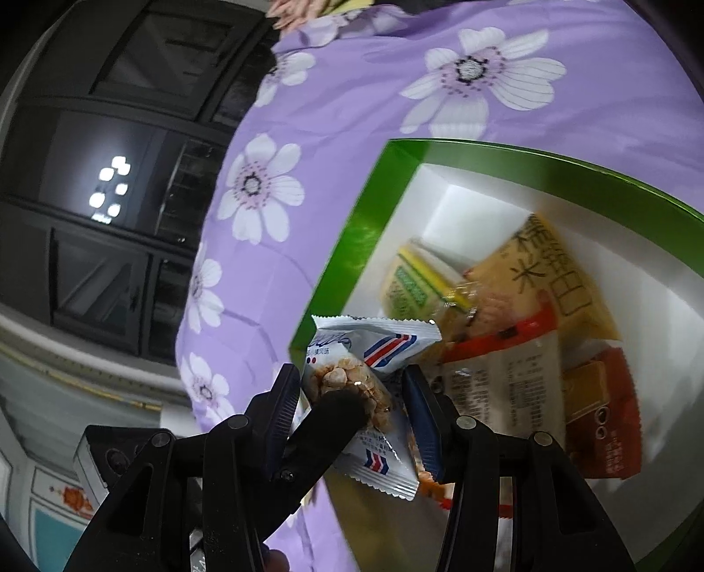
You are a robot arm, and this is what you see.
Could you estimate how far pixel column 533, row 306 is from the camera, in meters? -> About 0.102 meters.
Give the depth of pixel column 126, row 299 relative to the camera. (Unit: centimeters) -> I'd estimate 102.4 centimeters.
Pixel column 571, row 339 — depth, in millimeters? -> The depth is 88 millimeters.
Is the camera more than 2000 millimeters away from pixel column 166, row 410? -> No.
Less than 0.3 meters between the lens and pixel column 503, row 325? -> Yes.
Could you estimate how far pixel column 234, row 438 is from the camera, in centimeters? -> Somewhere near 6.7 centimeters.
